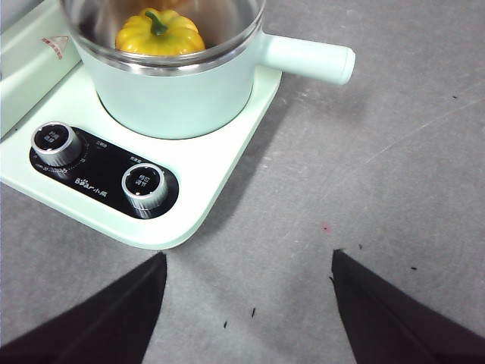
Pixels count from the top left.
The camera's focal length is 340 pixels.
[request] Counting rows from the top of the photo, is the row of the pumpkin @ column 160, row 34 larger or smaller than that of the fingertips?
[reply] smaller
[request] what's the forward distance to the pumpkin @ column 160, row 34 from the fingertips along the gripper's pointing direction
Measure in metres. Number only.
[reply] 0.223
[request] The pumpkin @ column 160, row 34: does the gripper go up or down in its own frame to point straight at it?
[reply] up
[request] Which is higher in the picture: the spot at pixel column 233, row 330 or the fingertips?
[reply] the fingertips
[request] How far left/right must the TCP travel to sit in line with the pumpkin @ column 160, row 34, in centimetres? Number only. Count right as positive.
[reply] -7.8
